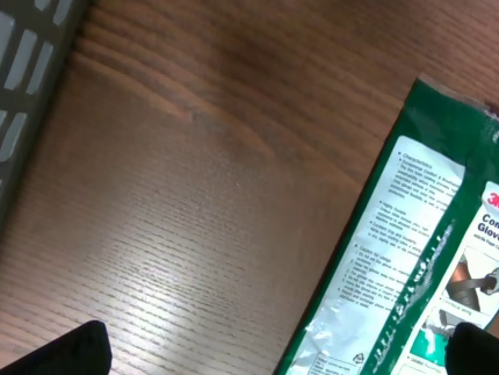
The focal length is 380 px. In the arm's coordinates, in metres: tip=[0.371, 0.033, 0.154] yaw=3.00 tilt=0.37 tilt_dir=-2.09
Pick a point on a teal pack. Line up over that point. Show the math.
Teal pack: at (467, 189)
Spot straight below the gripper: (240, 233)
Gap right in the picture ~ 0.152 m
Gap up in the picture ~ 0.031 m
Picture right, in the arm's axes = (cos(yaw), sin(yaw)) = (cos(3.00), sin(3.00)) = (-0.990, 0.141)
Picture up, in the arm's axes = (-sin(yaw), cos(yaw)) = (-0.141, -0.990)
Move = gap right * picture right + gap up * picture up = 0.152 * (-0.990, 0.141) + 0.031 * (-0.141, -0.990) = (-0.155, -0.009) m
New position = tip + move = (0.371, 0.033) + (-0.155, -0.009) = (0.216, 0.024) m
Length of the move = sqrt((-0.155)**2 + (-0.009)**2) = 0.155 m
Lined up before the move (within 0.02 m)? 0.155 >= 0.02, so no
